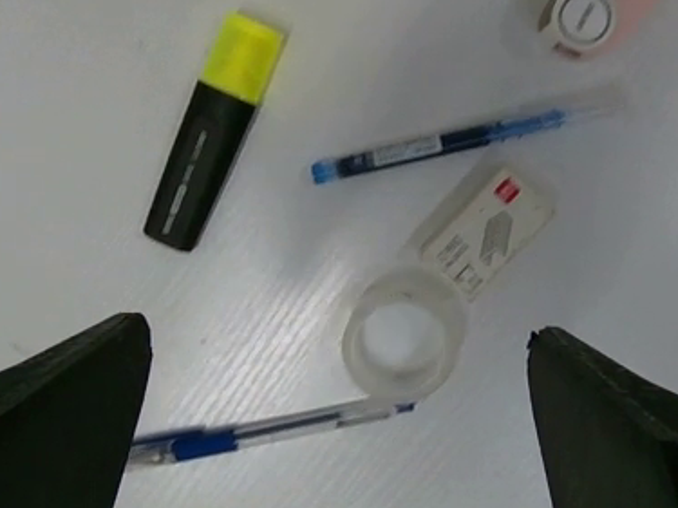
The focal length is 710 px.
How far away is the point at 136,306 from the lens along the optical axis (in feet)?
1.088

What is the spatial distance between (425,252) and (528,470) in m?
0.116

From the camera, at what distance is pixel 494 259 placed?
11.94 inches

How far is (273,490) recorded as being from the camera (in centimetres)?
33.6

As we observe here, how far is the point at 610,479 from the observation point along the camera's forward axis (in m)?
0.099

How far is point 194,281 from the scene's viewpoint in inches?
12.92

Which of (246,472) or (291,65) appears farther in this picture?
(246,472)

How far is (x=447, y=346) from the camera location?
310mm

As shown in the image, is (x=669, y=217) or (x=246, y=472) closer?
(x=669, y=217)

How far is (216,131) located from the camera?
306 millimetres

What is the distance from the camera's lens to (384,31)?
0.310m

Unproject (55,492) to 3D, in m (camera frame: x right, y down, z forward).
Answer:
(-0.043, 0.036, 0.108)

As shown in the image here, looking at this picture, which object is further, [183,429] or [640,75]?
[183,429]

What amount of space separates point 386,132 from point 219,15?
9.0 cm

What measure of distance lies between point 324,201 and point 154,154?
0.261 ft

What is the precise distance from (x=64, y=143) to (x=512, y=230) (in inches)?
8.03

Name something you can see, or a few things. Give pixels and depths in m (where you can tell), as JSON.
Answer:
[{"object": "clear tape ring", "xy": [405, 333]}, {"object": "small white box", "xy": [487, 223], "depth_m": 0.302}, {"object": "thin blue pen", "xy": [463, 138], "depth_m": 0.306}, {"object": "yellow-capped highlighter", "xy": [212, 129], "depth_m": 0.306}]

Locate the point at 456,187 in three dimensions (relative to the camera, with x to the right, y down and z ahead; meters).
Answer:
(0.052, -0.030, 0.315)
